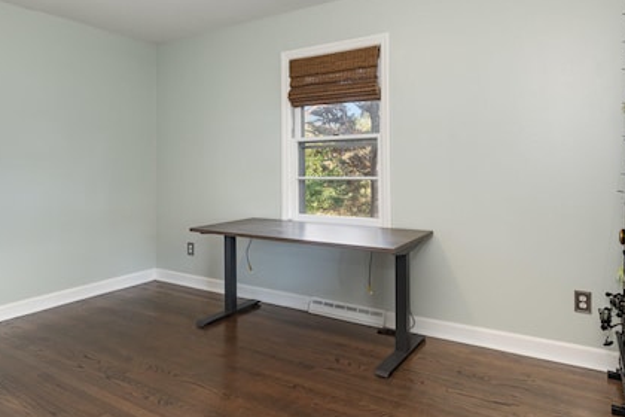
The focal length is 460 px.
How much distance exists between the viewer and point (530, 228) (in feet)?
9.50

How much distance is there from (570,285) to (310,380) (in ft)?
5.21

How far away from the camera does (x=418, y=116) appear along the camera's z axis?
125 inches

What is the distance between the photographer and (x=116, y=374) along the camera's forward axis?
8.43 ft

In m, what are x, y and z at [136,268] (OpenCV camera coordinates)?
(-1.74, 0.58, 4.45)

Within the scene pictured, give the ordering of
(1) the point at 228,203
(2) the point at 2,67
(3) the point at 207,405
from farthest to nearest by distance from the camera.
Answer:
(1) the point at 228,203 > (2) the point at 2,67 > (3) the point at 207,405

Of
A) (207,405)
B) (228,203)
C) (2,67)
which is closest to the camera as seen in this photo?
(207,405)

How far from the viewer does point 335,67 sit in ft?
11.2

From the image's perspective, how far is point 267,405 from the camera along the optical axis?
231 centimetres

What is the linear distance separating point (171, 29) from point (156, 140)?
115 centimetres

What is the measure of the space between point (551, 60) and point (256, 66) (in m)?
2.20

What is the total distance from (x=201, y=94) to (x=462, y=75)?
7.66 feet

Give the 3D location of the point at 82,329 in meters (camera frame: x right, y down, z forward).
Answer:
(-1.64, 0.86, 3.23)

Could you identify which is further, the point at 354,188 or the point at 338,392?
the point at 354,188

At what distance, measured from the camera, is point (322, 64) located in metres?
3.46

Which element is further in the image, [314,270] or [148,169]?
[148,169]

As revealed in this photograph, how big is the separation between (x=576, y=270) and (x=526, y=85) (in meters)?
1.11

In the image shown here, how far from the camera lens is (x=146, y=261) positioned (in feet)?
14.9

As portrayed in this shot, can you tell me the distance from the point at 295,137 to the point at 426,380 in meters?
2.01

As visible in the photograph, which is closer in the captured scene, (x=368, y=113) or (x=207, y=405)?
(x=207, y=405)

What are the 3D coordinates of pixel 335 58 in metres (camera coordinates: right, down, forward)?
(0.17, -1.14, 3.41)

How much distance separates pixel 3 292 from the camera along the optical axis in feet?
11.1

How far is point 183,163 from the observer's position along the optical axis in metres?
4.37
